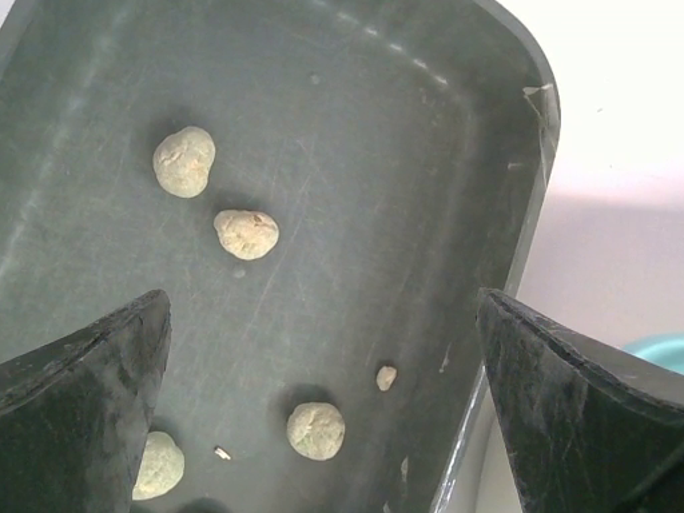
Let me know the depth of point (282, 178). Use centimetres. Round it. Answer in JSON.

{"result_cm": 29}

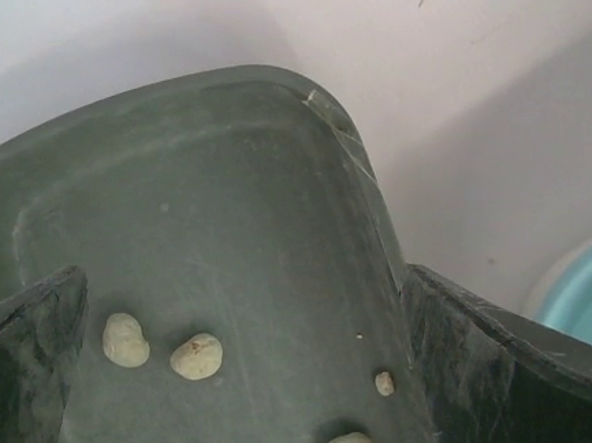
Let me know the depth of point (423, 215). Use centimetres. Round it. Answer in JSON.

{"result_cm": 34}

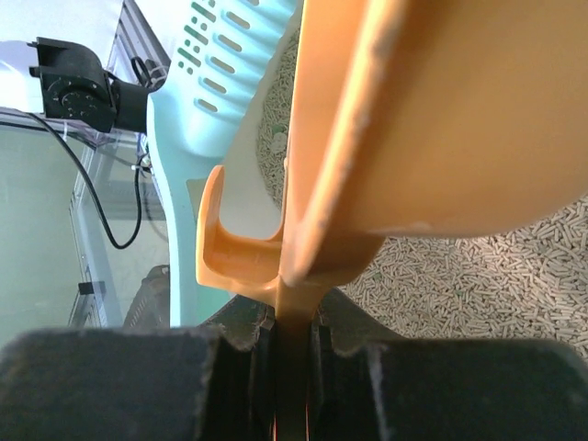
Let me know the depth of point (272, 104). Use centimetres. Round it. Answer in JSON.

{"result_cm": 31}

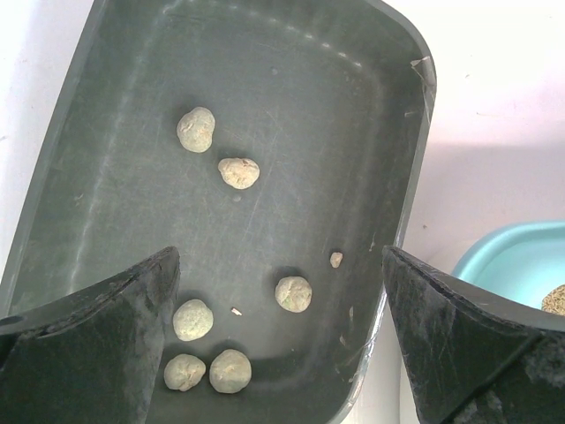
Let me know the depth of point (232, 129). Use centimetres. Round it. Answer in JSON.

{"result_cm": 30}

